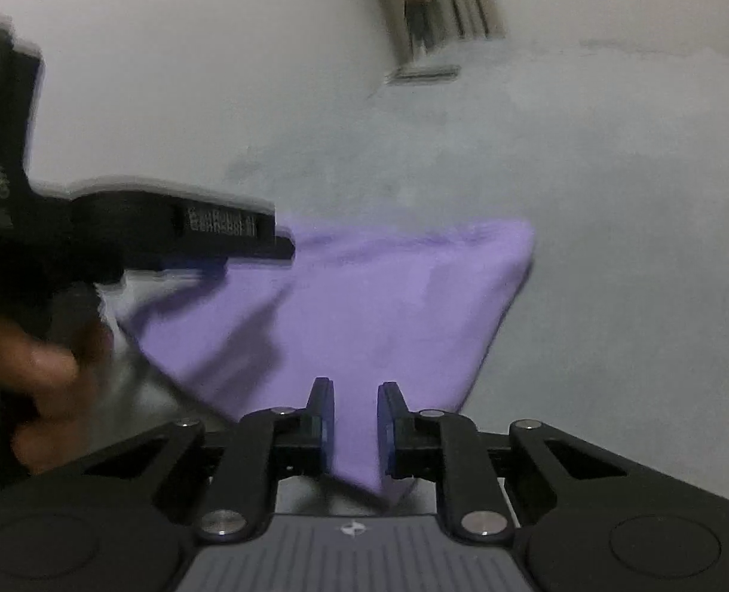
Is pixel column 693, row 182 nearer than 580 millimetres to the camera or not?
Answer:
Yes
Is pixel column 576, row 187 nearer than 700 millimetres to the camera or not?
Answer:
Yes
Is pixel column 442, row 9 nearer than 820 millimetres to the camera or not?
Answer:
No
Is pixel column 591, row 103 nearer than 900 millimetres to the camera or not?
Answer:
Yes
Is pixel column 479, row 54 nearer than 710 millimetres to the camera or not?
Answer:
No
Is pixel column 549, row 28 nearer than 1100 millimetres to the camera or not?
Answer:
No
